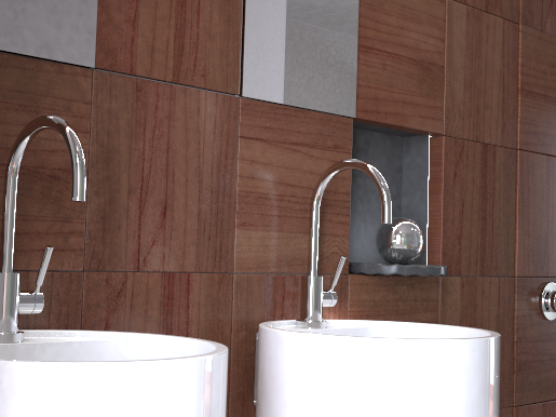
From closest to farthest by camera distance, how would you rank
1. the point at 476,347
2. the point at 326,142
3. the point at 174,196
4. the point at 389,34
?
the point at 476,347 < the point at 174,196 < the point at 326,142 < the point at 389,34

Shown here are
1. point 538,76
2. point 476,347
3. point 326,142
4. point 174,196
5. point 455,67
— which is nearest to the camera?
point 476,347

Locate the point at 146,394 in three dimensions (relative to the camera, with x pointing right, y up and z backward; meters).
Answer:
(-0.14, -0.20, -1.06)

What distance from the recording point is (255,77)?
175 cm

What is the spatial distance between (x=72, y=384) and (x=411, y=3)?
53.2 inches

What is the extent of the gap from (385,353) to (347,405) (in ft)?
0.33

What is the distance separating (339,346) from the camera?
148 centimetres

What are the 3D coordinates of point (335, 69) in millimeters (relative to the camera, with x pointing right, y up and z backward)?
(114, 277, -1904)

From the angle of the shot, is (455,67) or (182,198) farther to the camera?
(455,67)

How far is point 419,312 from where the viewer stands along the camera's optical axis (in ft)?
6.89

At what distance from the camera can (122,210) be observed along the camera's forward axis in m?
1.54

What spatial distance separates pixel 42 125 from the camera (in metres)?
1.28

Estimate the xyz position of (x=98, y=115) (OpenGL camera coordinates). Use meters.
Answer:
(-0.28, 0.15, -1.51)

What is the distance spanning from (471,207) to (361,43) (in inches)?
20.5

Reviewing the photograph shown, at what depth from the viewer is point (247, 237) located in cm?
173

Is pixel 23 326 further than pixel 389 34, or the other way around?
pixel 389 34

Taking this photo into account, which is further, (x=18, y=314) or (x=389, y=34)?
(x=389, y=34)

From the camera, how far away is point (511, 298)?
7.76ft

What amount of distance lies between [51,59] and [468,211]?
44.9 inches

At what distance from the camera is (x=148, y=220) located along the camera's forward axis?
158cm

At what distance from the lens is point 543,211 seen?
247 centimetres

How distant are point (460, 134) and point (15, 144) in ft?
3.93

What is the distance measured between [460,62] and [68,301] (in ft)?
3.83
